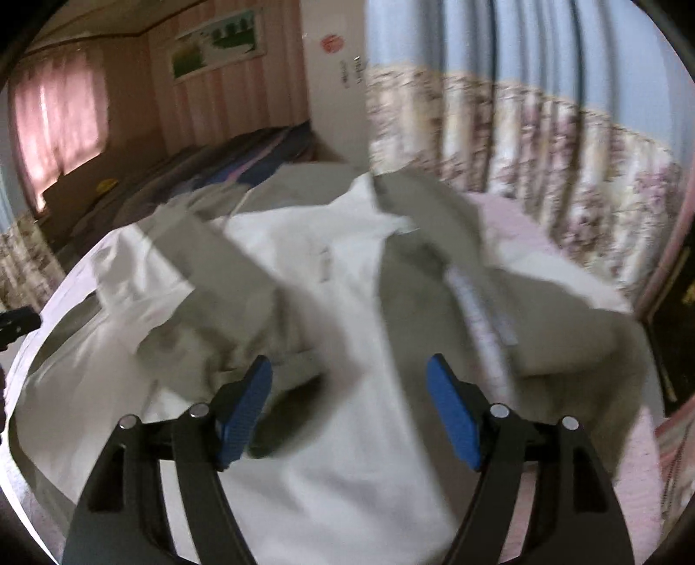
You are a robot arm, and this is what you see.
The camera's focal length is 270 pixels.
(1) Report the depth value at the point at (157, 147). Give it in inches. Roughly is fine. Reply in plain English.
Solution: The point at (157, 147) lies at roughly 99 inches from the camera.
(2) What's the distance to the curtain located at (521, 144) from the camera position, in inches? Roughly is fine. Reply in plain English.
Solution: The camera sees the curtain located at (521, 144) at a depth of 15 inches.
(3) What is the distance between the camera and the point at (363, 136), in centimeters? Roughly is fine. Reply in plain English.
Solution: From the lens, the point at (363, 136) is about 224 centimeters away.
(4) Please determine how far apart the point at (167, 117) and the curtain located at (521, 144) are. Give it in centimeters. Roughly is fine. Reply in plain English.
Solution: The straight-line distance between the point at (167, 117) and the curtain located at (521, 144) is 390 centimeters.
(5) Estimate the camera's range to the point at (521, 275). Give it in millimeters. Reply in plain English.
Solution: Along the camera's viewing axis, the point at (521, 275) is 267 millimeters out.
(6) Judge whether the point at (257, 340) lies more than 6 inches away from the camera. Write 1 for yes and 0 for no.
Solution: 1
